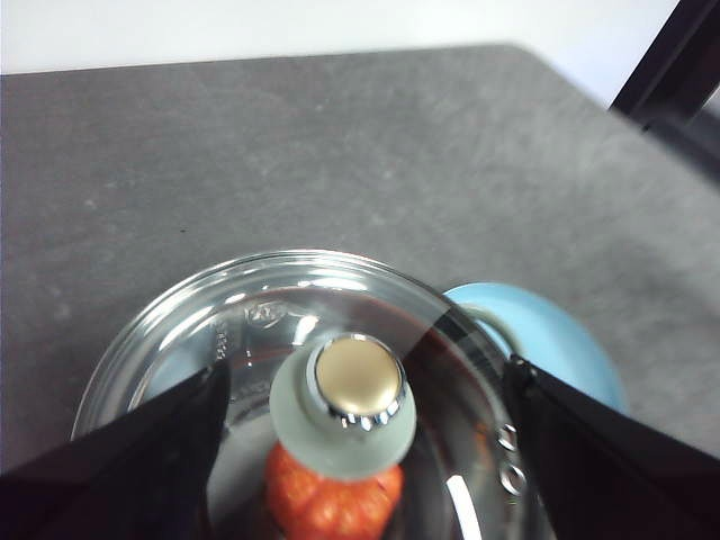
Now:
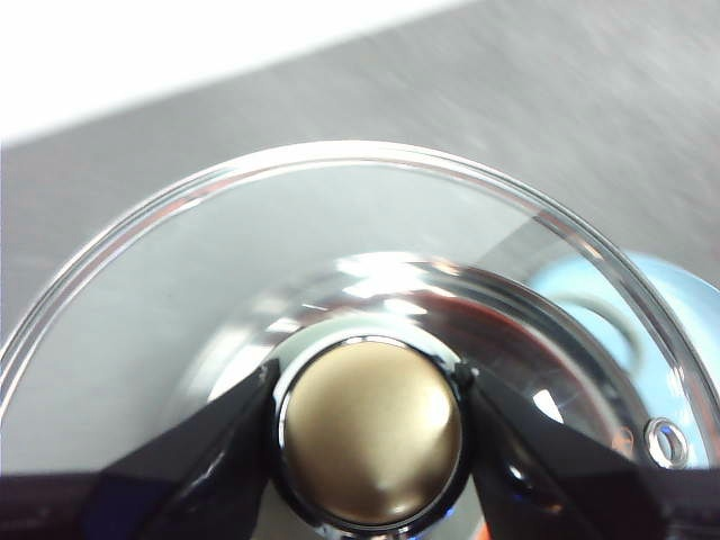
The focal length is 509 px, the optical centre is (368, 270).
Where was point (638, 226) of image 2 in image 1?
[514, 267]
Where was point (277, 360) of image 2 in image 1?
moved
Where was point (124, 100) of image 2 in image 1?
[30, 68]
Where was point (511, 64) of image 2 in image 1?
[421, 111]
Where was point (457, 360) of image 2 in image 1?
moved
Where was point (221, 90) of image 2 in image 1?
[139, 78]
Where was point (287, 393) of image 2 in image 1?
moved
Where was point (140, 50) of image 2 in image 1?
[59, 20]
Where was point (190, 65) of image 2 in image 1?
[110, 47]
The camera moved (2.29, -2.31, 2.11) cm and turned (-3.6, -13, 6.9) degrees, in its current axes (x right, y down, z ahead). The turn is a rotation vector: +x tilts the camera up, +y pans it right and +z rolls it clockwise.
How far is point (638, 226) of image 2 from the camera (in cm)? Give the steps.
Match in image 1: (514, 267)
Lens distortion: small
Without the rotation = (514, 267) rotated by (3.6, 13, -6.9) degrees = (647, 206)
Disparity in y = 206 - 226 = -20 px
Pixels from centre = 206 - 270 = -64 px
Depth = (focal length * move down - pixels from centre * move ahead) / disparity = (509 * (-2.31) - (-64) * 2.11) / (-20) = (-1175.79 - (-135.04)) / (-20) = -1040.75 / (-20) = 52.0 cm
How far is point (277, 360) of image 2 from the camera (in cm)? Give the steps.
Match in image 1: it moved, so can't triangulate
Depth by eye ~ 12.5 cm
